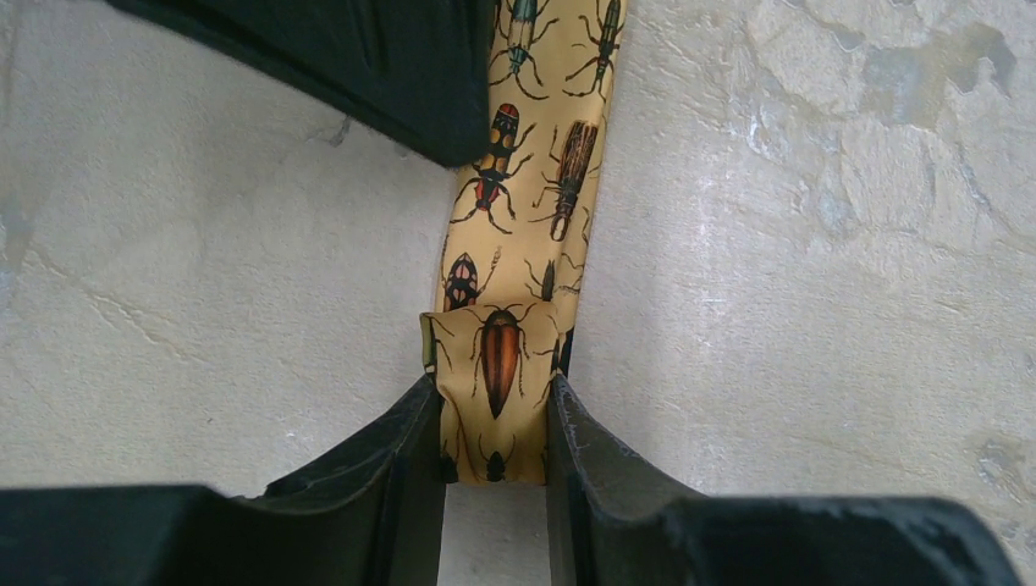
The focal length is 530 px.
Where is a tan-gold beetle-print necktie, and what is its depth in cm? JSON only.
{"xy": [497, 326], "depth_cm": 13.0}
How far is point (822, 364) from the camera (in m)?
0.16
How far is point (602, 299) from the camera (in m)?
0.16
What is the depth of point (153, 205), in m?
0.16
